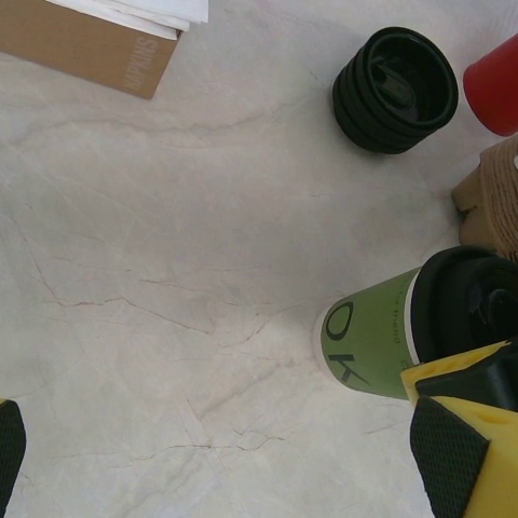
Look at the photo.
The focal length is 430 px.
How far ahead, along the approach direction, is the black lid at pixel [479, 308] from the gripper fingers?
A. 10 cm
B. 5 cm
A
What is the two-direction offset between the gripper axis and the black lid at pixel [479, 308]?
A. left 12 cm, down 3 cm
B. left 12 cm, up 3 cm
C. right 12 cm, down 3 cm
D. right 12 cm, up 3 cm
C
